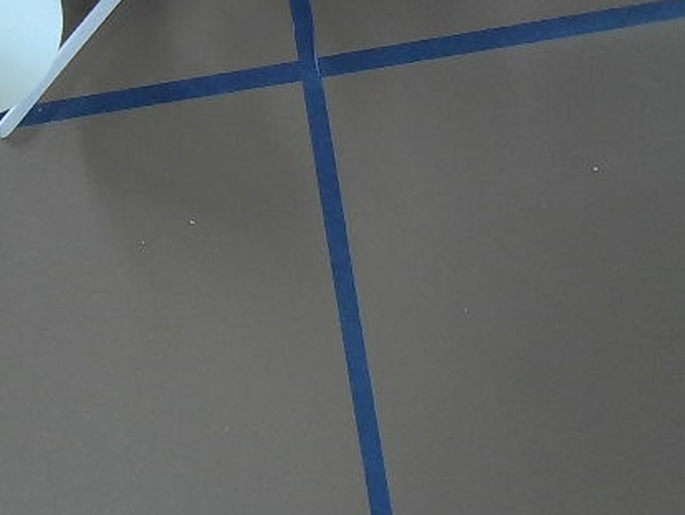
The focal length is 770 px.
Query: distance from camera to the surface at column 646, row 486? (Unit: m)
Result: 0.368 m, roughly.
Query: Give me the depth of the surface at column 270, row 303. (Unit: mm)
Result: It's about 367 mm away.
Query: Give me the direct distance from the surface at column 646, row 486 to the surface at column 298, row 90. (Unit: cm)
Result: Estimated: 24.8 cm.
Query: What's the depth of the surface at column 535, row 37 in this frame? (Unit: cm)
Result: Looks like 36.5 cm.
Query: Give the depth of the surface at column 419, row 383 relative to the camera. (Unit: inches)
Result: Looks like 14.5 in.
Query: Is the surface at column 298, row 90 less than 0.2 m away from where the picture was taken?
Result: No.
